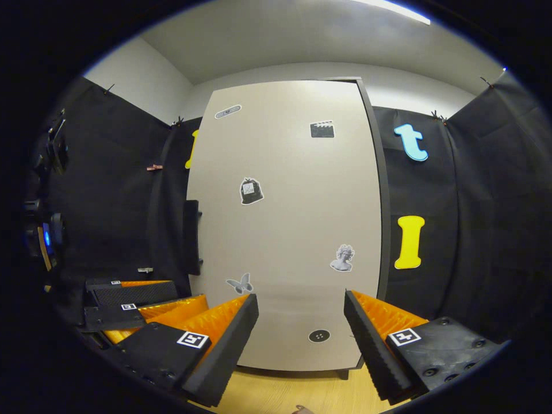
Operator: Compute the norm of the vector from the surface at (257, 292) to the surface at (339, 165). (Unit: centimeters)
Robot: That's roughly 27.0 cm.
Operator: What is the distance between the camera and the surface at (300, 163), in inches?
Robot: 11.4 in.
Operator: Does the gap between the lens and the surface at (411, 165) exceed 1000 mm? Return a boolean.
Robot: False
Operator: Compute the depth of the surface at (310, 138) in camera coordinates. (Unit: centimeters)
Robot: The depth is 29.0 cm.
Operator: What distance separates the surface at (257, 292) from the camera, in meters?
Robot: 0.279 m, roughly.
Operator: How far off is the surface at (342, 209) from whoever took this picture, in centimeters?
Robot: 25.9 cm or so.
